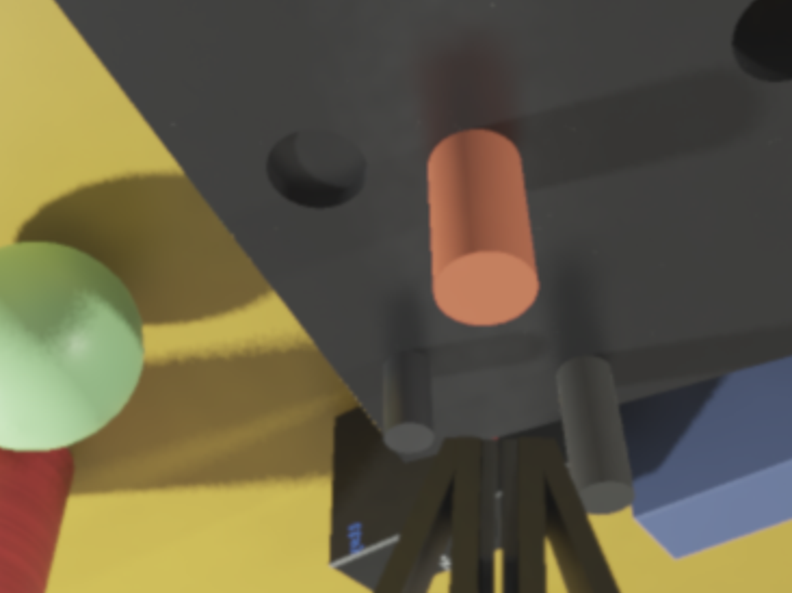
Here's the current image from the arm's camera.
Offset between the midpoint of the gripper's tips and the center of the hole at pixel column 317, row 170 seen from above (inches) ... 1.6
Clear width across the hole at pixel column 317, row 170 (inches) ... 0.8
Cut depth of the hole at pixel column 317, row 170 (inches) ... 0.2
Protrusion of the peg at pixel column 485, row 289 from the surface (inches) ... 1.4
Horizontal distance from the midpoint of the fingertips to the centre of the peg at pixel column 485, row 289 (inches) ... 1.1
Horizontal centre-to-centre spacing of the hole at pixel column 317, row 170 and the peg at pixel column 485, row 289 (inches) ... 1.3
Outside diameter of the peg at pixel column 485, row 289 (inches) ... 0.8
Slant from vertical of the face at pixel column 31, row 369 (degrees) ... 52
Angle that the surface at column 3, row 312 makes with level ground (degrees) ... 65
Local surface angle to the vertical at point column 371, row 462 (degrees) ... 0
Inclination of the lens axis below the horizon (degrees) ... 44
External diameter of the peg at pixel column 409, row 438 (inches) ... 0.5
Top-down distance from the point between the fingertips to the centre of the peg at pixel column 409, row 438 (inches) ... 3.7
